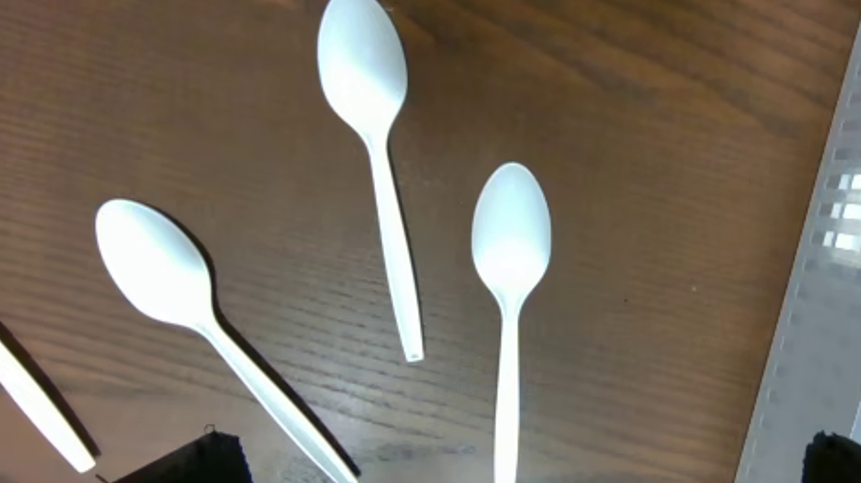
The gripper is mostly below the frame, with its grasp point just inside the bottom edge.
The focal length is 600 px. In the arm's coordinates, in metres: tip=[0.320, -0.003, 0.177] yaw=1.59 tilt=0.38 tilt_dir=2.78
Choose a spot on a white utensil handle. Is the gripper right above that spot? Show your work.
White utensil handle: at (19, 382)
Where the gripper would land: (458, 286)
Gap right in the picture ≈ -0.195 m
Gap up in the picture ≈ -0.041 m
Picture right, in the arm's axes = (cos(yaw), sin(yaw)) = (cos(1.59), sin(1.59)) = (-0.019, 1.000)
Picture up, in the arm's axes = (-sin(yaw), cos(yaw)) = (-1.000, -0.019)
Move = gap right × picture right + gap up × picture up = -0.195 × (-0.019, 1.000) + (-0.041) × (-1.000, -0.019) = (0.045, -0.194) m
New position = tip + move = (0.320, -0.003) + (0.045, -0.194) = (0.365, -0.197) m
Distance to move = √(0.045² + (-0.194)²) = 0.199 m
Lined up (within 0.02 m)? 0.199 ≥ 0.02, so no
